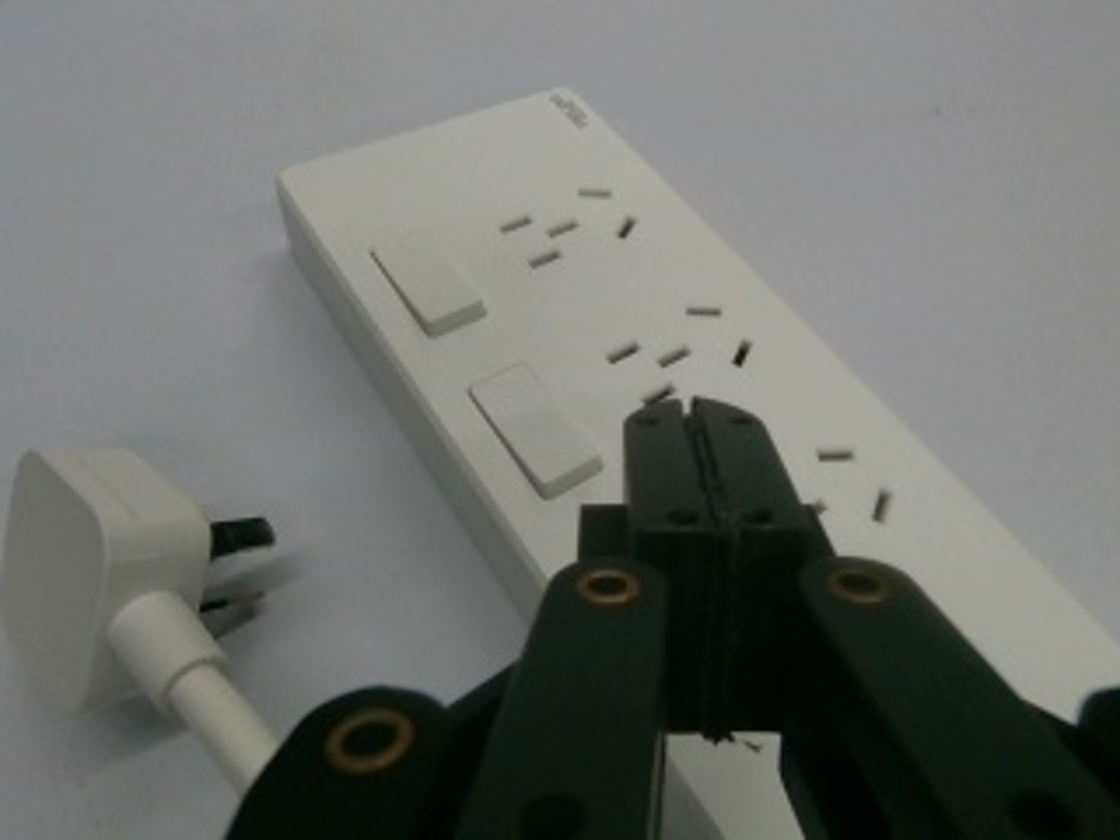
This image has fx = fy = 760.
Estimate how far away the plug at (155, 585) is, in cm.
11.3
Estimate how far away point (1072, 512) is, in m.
0.187
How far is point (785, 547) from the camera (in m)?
0.077
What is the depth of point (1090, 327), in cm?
22.5
